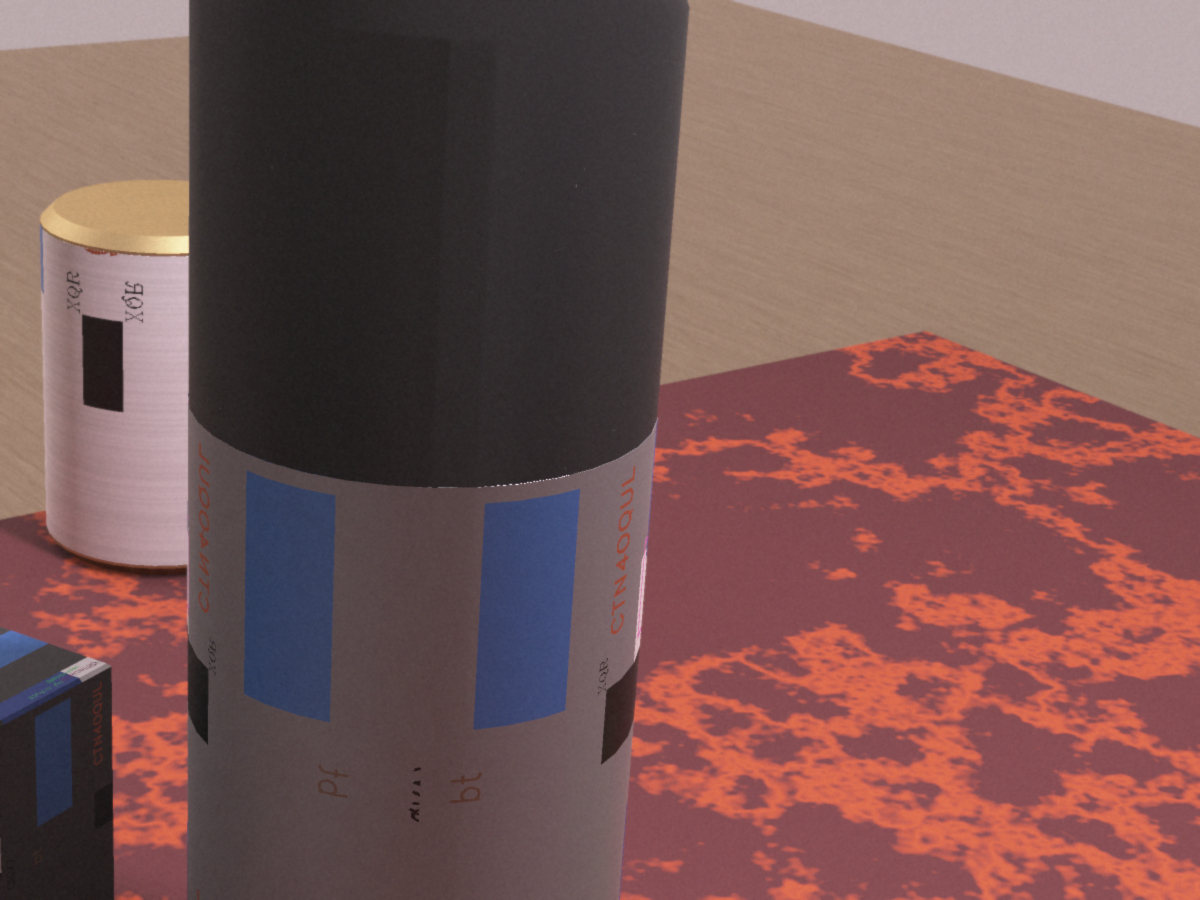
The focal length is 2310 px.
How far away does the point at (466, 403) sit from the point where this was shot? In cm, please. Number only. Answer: 39
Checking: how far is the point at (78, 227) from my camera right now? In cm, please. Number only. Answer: 69
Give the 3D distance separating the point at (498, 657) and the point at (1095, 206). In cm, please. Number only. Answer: 439
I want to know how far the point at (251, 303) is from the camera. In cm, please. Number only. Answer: 39
